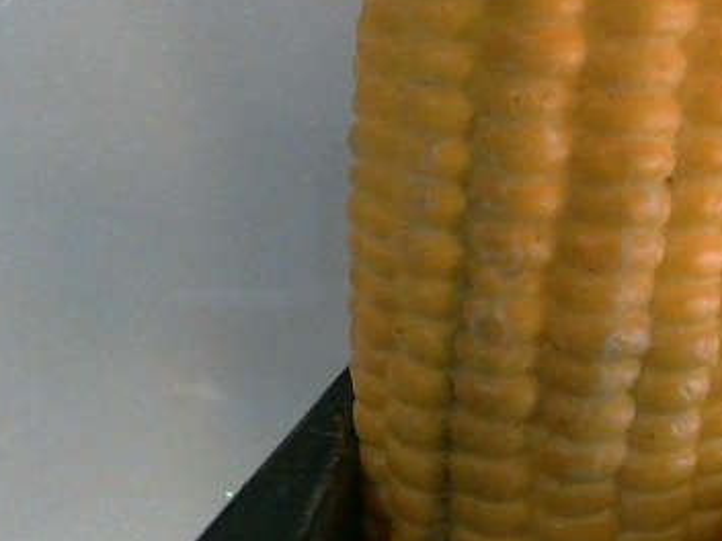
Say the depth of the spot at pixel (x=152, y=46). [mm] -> It's roughly 128 mm from the lens.
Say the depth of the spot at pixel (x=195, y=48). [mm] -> It's roughly 126 mm from the lens.
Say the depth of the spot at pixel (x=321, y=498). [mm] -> It's roughly 75 mm from the lens.
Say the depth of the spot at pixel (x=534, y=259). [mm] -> It's roughly 66 mm from the lens.
